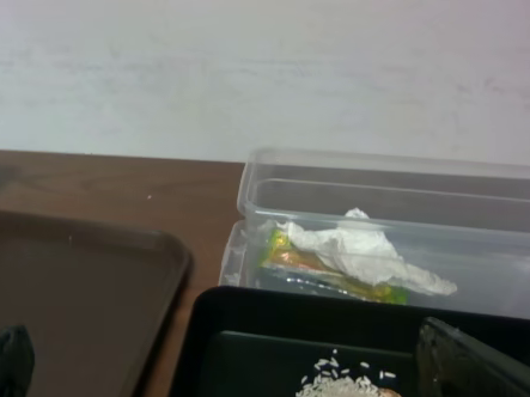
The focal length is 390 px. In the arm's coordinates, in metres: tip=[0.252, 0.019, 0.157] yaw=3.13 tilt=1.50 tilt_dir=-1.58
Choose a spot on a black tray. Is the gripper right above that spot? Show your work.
Black tray: at (231, 323)
Where the gripper would land: below the image
Gap right in the image ≈ 0.010 m
Gap up in the image ≈ 0.165 m
Image right, in the arm's axes = (cos(yaw), sin(yaw)) = (cos(3.13), sin(3.13)) = (-1.000, 0.012)
Image up, in the arm's axes = (-sin(yaw), cos(yaw)) = (-0.012, -1.000)
Move = gap right × image right + gap up × image up = 0.010 × (-1.000, 0.012) + 0.165 × (-0.012, -1.000) = (-0.012, -0.165) m
New position = tip + move = (0.252, 0.019) + (-0.012, -0.165) = (0.240, -0.146) m
Distance to move = √((-0.012)² + (-0.165)²) = 0.165 m
Lined up (within 0.02 m)? 0.165 ≥ 0.02, so no
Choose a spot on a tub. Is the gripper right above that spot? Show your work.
Tub: at (410, 205)
Where the gripper would land: below the image
Gap right in the image ≈ 0.194 m
Gap up in the image ≈ 0.279 m
Image right, in the arm's axes = (cos(yaw), sin(yaw)) = (cos(3.13), sin(3.13)) = (-1.000, 0.012)
Image up, in the arm's axes = (-sin(yaw), cos(yaw)) = (-0.012, -1.000)
Move = gap right × image right + gap up × image up = 0.194 × (-1.000, 0.012) + 0.279 × (-0.012, -1.000) = (-0.197, -0.277) m
New position = tip + move = (0.252, 0.019) + (-0.197, -0.277) = (0.055, -0.258) m
Distance to move = √((-0.197)² + (-0.277)²) = 0.340 m
Lined up (within 0.02 m)? 0.340 ≥ 0.02, so no
